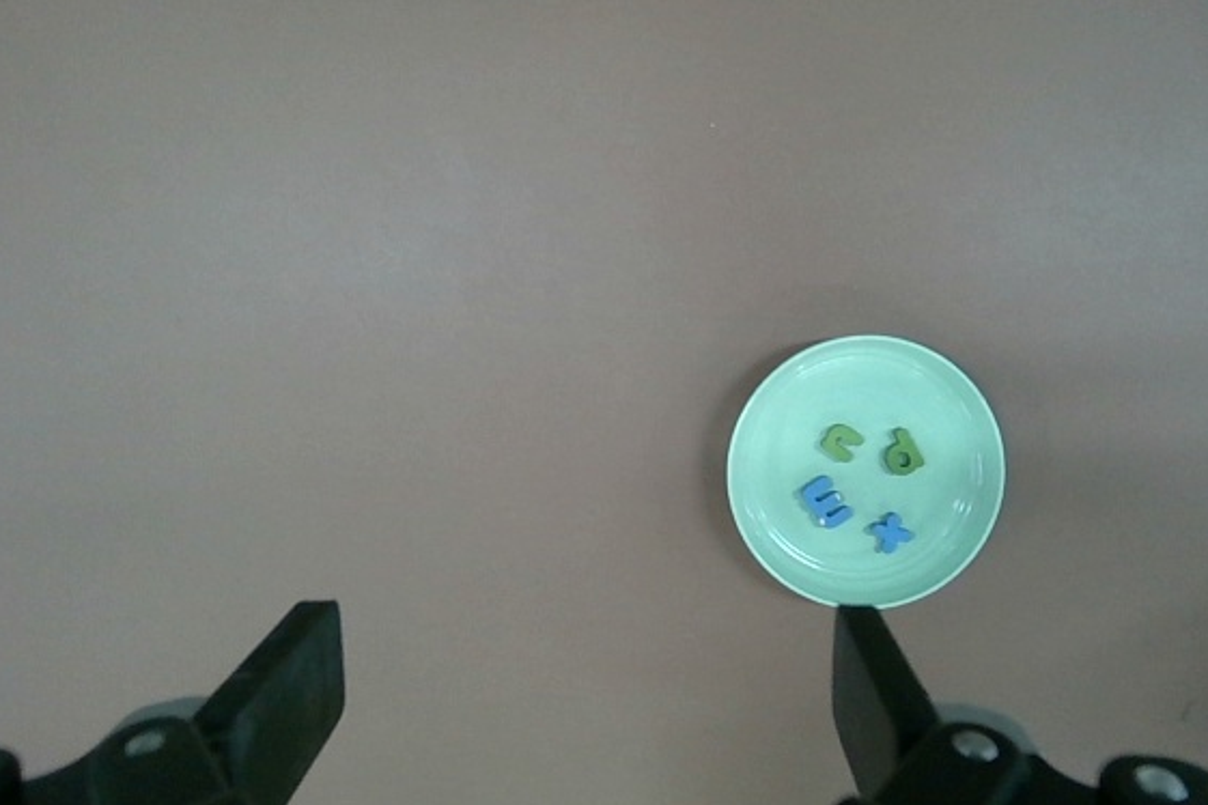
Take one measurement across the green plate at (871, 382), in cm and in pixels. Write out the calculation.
Real size ≈ 19.8 cm
Edges: (728, 471), (1004, 471)
Apparent size = 1004 - 728 = 276 px
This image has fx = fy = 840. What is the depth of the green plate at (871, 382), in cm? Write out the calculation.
Depth = focal length * real size / apparent size = 840 * 19.8 / 276 = 60.3 cm
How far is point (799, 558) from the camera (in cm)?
61.9
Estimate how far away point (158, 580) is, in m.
0.64
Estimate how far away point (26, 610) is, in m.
0.64
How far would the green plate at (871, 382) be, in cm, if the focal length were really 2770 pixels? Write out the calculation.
Depth = focal length * real size / apparent size = 2770 * 19.8 / 276 = 198.7 cm
